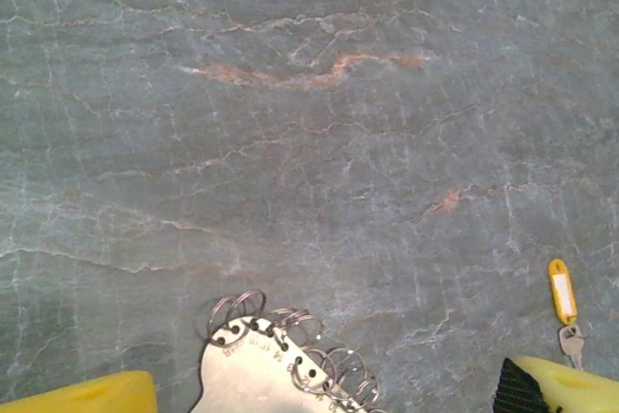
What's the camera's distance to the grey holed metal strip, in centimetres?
23.8

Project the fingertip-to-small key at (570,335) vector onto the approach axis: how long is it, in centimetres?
20.2

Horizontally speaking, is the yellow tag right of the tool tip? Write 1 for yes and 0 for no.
1

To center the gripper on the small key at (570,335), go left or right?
right

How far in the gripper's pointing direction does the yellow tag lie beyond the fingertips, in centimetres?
21.3

